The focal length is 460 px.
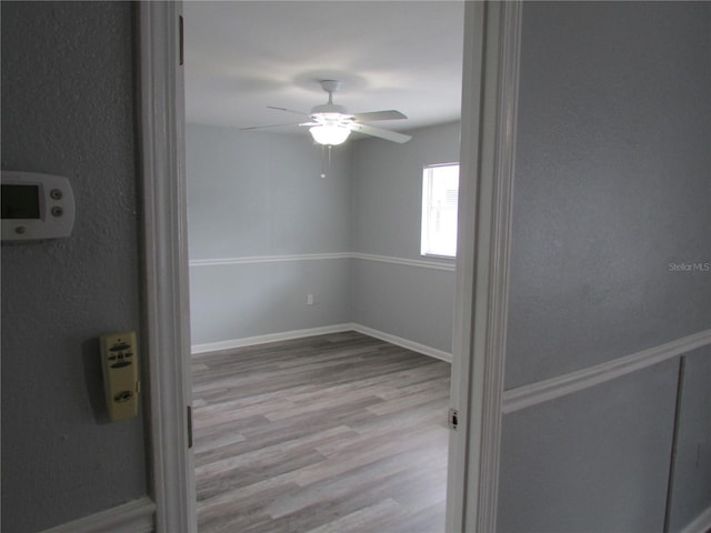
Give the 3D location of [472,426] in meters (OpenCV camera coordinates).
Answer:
(0.31, 0.42, 1.21)

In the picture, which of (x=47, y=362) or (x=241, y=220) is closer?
(x=47, y=362)

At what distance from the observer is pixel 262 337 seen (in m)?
5.39

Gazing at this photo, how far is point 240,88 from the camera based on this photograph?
3.39 meters

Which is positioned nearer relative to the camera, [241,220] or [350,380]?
[350,380]

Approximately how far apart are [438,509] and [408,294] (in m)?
2.97

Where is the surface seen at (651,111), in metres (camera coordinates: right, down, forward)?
(1.02, -0.53, 1.58)

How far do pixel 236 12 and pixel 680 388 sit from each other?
2.54 metres

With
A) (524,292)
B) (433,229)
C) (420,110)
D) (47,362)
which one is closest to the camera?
(47,362)

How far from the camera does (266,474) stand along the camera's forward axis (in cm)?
269

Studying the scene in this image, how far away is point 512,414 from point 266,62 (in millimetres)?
2458

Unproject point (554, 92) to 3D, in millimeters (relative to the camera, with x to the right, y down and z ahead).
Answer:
(539, -470, 1246)

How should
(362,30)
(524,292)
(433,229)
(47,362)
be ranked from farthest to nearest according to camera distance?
1. (433,229)
2. (362,30)
3. (524,292)
4. (47,362)

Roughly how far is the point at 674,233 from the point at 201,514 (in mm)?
2485

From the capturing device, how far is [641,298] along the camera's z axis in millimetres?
1655

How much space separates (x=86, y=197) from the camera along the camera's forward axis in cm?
67

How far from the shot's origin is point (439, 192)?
488 centimetres

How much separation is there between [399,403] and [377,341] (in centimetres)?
182

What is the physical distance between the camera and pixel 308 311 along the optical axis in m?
5.72

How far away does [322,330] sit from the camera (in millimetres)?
5840

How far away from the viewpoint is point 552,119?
49.3 inches

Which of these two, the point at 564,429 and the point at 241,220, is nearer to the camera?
the point at 564,429

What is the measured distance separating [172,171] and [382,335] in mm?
5024
